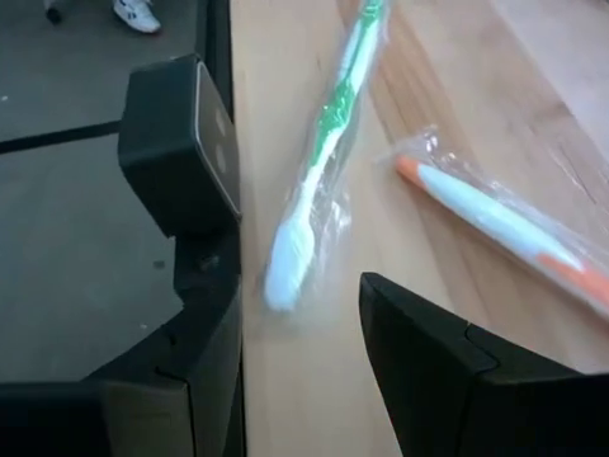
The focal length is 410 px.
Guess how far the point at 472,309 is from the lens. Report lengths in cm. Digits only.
13.5
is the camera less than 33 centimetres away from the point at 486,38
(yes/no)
Yes.
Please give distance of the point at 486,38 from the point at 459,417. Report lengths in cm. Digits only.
19.3
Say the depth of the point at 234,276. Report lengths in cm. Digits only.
14.2
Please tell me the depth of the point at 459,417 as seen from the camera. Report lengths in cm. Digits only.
6.8
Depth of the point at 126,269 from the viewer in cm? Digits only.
104.8
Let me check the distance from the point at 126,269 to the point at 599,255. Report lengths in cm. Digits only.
107.3
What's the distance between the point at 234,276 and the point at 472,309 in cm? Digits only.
7.8
